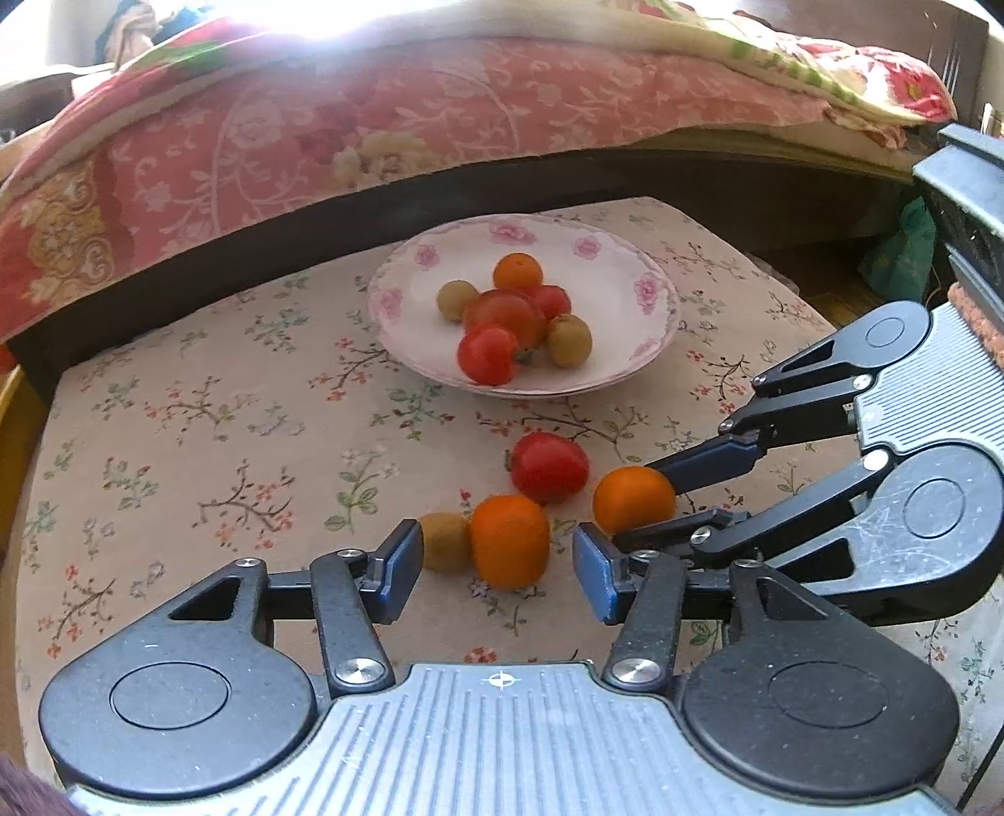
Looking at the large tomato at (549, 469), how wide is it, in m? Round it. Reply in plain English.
The real-world width of the large tomato at (549, 469) is close to 0.03 m.
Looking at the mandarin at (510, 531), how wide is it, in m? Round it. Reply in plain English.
The real-world width of the mandarin at (510, 531) is close to 0.03 m.
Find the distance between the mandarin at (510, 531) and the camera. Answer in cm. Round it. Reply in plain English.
Seen from the camera, the mandarin at (510, 531) lies at a depth of 17 cm.
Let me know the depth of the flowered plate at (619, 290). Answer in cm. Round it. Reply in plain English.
From the lens, the flowered plate at (619, 290) is about 30 cm away.
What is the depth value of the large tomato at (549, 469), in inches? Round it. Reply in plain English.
The range from the camera to the large tomato at (549, 469) is 8 in.
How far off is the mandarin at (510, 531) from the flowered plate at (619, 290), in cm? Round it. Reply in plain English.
The distance from the flowered plate at (619, 290) to the mandarin at (510, 531) is 20 cm.
